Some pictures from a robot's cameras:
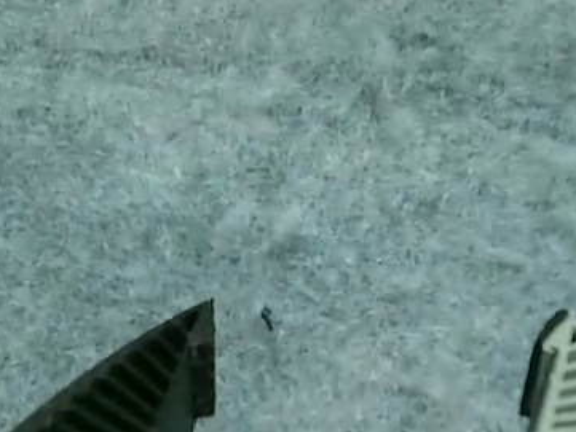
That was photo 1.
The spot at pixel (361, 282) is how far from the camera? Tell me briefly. Looks like 157 mm.
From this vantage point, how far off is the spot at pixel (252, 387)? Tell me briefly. Roughly 154 mm.
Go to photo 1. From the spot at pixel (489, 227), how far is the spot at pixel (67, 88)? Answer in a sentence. That's roughly 101 mm.
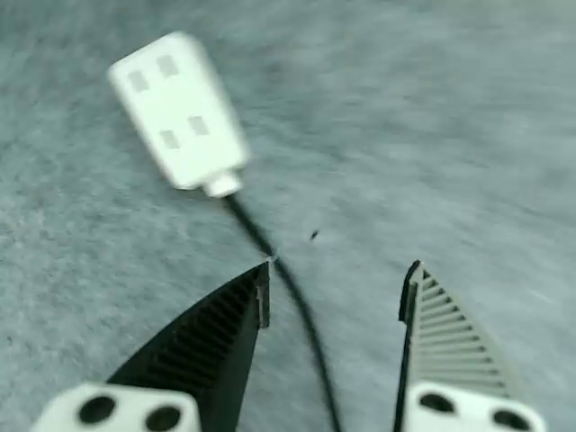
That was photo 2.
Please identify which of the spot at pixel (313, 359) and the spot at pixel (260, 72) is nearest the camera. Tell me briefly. The spot at pixel (260, 72), I think.
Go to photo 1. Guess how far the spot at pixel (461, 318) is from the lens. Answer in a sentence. The spot at pixel (461, 318) sits about 155 mm away.
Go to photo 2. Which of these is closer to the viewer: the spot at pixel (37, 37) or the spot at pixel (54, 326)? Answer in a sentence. That would be the spot at pixel (37, 37).
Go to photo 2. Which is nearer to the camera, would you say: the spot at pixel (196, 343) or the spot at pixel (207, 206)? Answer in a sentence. Pretty sure it's the spot at pixel (196, 343).
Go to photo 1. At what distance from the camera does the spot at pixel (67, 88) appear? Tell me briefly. Approximately 170 mm.
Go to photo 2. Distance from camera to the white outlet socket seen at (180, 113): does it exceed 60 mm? yes
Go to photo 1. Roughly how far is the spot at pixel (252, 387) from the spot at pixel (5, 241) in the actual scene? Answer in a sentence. I get 66 mm.
